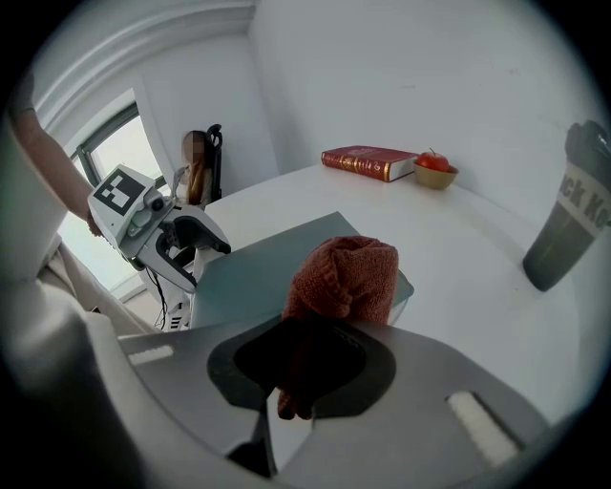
camera range to the spot at x=425, y=211 (millimeters): 213
real distance the spot at x=311, y=148 to the spot at x=305, y=181 (millimeters): 555
the spot at x=311, y=148 depth value (millimeters): 789
measured depth of the spot at x=306, y=170 (millimeters): 486
the spot at x=305, y=181 range from camera (millimeters): 394
straight-line distance the spot at x=425, y=211 to the spot at x=328, y=180 (millimeters): 251
the spot at x=435, y=183 distance from viewpoint (millimeters): 249
